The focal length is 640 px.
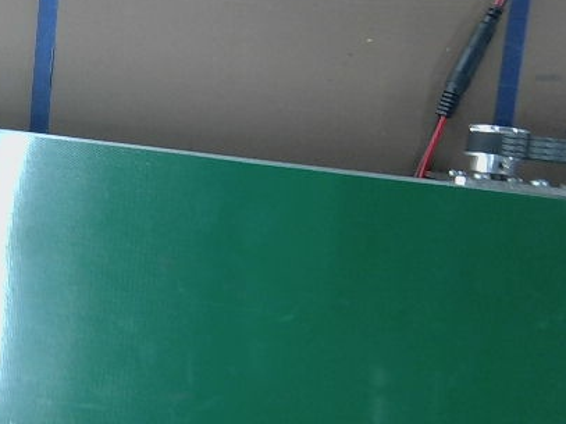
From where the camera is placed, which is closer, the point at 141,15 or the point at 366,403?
the point at 366,403

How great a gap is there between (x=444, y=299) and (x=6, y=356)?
7.72 inches

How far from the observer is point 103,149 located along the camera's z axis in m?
0.274

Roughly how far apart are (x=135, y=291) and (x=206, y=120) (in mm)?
105

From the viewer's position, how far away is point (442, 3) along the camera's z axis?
33.9 centimetres

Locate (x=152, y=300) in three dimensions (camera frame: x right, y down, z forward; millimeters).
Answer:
(-58, 39, 281)

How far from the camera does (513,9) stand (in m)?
0.341

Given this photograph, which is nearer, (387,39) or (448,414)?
(448,414)

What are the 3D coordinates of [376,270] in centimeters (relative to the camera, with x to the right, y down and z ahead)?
(4.0, 2.5, 28.3)

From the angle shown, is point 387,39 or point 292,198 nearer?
point 292,198

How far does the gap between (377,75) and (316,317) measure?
13.5 cm

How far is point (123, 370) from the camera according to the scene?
282mm

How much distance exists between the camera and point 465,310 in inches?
11.27

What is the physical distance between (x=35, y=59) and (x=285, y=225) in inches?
6.59

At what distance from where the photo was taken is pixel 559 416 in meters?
0.291

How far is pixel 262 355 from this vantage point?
0.933 feet

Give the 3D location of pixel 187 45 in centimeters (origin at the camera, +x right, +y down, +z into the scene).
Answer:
(-5.0, -8.8, 33.6)

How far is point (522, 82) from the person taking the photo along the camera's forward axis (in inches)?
13.56

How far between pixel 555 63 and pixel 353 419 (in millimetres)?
208

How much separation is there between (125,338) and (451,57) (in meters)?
0.216

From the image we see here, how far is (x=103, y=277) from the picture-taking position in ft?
0.916
